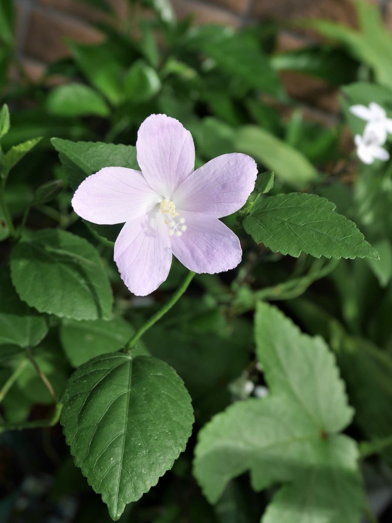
Question: The green leaf located at (305,228) from the five-petaled flower located at (169,205), distance (inches)? Just the number.
Answer: 2.5

Question: What depth does the camera see the green leaf located at (305,228) at (inches)? Just the number.
Answer: 13.8

Question: Less than 20 in between the lens and the green stem located at (160,311)? Return a boolean.
Answer: true

Question: Please determine whether the spot at pixel (372,120) is closer to the camera than the five-petaled flower located at (169,205). Return a boolean.
Answer: false

Question: distance from the white center of flower located at (172,218) to the green stem located at (160,311) (inches)? Just the number.
Answer: 1.7

Question: How much distance separates the camera from the flower petal located at (113,196) (inches)? Just the number.
Answer: 14.1

Question: I'd like the distance from the camera to the white center of flower located at (172,218). Measure in inches. Just the number.
Answer: 14.6

